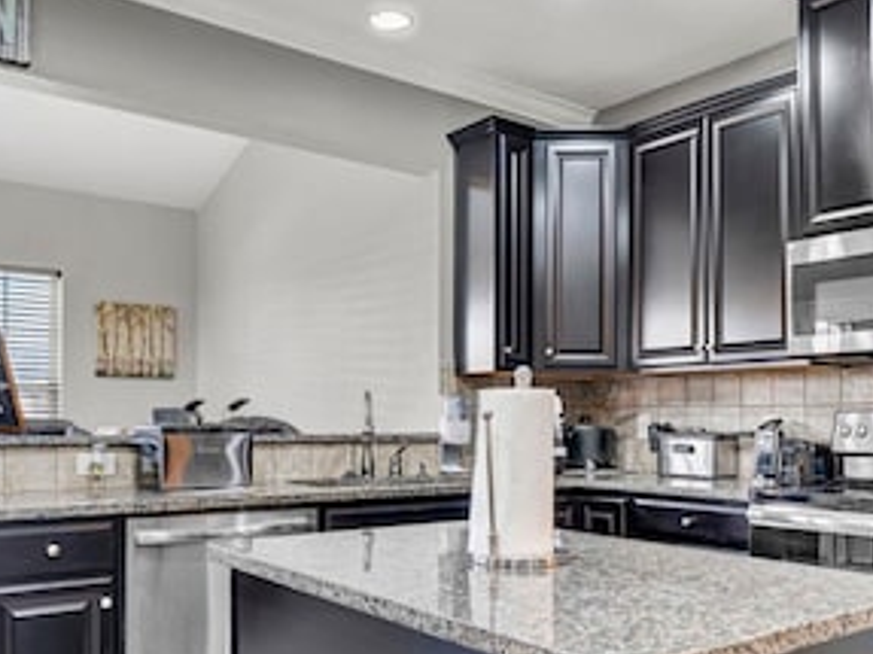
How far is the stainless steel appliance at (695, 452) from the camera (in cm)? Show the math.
Endpoints: (654, 453), (739, 456)
True size ≈ 35.7 cm
Apparent size = √((739 - 654)² + (456 - 453)²) = 85 px
Focal length ≈ 950 px
Distance = focal length · true size / apparent size = 950 · 35.7 / 85 = 399.0 cm
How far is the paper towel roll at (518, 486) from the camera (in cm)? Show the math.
Endpoints: (515, 386), (514, 565)
True size ≈ 31.6 cm
Apparent size = √((515 - 514)² + (565 - 386)²) = 179 px
Distance = focal length · true size / apparent size = 950 · 31.6 / 179 = 167.7 cm
